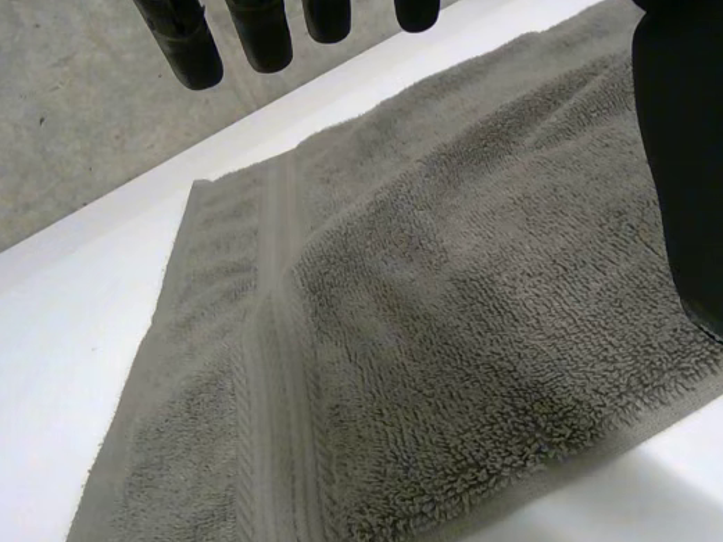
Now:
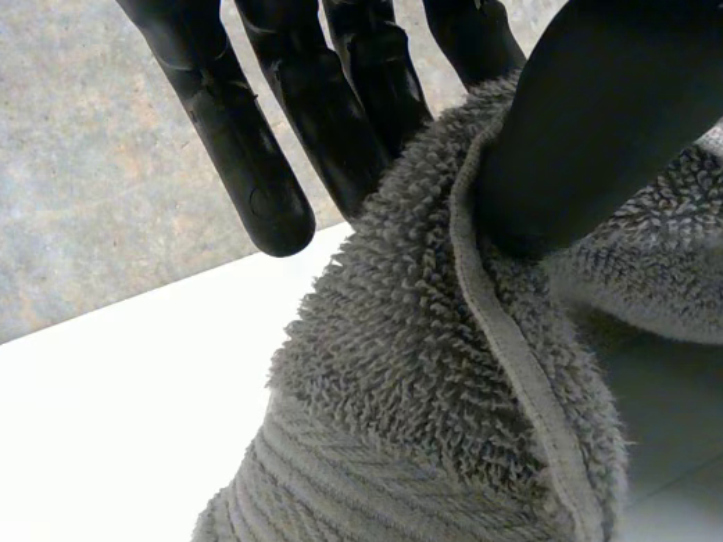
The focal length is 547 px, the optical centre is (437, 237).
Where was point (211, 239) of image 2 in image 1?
[33, 196]
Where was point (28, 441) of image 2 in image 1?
out of view
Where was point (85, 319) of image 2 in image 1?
out of view
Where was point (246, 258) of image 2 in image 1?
[81, 209]
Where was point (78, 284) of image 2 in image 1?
out of view
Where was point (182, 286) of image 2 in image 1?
[12, 252]
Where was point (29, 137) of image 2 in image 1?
out of view
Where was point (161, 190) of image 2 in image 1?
out of view
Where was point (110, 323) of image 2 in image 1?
out of view
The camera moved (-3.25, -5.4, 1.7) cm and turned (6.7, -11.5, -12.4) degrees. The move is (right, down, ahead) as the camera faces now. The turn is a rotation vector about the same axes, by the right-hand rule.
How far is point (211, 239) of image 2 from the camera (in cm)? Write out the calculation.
Match in image 1: (33, 196)
Lens distortion: small
With the camera's turn undone = (33, 196) rotated by (-6.7, 11.5, 12.4) degrees = (194, 196)
Disparity in y = 196 - 239 = -43 px
Pixels from centre = 196 - 237 = -41 px
Depth = (focal length · move down - pixels from centre · move ahead) / disparity = (547 · (-5.4) - (-41) · 1.7) / (-43) = (-2953.8 - (-69.7)) / (-43) = -2884.1 / (-43) = 67.1 cm
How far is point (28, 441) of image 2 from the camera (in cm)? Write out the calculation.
Match in image 1: out of view, so can't triangulate
Depth by eye ≈ 41.2 cm
